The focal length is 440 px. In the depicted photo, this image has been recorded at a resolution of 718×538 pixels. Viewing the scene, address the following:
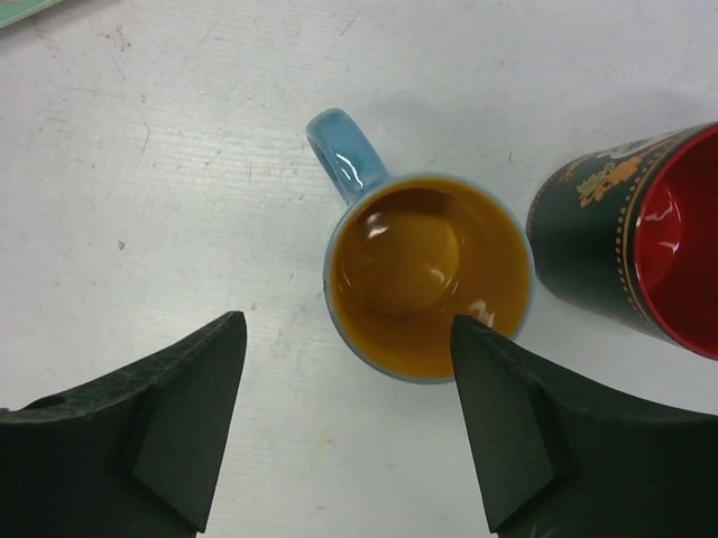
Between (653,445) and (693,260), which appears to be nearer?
(653,445)

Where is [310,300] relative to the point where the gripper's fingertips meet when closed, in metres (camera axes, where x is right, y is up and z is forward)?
(-0.027, -0.003, 0.140)

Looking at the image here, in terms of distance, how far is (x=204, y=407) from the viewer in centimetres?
10.7

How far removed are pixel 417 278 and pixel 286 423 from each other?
0.132 metres

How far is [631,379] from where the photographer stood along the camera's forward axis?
301 mm

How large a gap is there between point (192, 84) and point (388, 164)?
132 millimetres

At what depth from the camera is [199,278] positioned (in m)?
0.286

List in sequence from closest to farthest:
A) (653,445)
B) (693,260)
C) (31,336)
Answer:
(653,445) → (693,260) → (31,336)

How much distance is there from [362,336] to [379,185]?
0.210 feet

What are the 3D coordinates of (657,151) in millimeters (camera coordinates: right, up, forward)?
(127, 49, 184)

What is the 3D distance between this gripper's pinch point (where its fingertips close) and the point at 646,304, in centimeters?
12.7

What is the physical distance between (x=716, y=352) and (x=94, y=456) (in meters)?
0.225

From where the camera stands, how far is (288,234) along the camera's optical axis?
284 millimetres

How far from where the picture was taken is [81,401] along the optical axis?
72 mm

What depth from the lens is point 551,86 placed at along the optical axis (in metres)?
0.277

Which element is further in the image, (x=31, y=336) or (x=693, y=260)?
(x=31, y=336)

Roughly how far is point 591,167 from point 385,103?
126 mm

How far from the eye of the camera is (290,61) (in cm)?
27.2

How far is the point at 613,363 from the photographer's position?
29.9cm

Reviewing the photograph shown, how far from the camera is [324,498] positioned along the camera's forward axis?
30.6 centimetres

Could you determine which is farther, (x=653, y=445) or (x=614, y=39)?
(x=614, y=39)

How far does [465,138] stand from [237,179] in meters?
0.147

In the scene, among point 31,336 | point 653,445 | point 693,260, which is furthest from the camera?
point 31,336

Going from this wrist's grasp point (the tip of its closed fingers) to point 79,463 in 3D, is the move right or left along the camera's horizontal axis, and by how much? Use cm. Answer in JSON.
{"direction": "left", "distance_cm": 3.4}

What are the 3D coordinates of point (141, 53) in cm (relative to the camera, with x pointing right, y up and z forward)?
(-13.2, 13.2, 26.9)

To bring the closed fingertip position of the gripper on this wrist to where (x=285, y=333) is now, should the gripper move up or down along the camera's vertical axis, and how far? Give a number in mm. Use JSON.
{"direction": "down", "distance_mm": 25}

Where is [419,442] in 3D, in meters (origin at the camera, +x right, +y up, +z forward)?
(0.043, -0.120, 0.303)
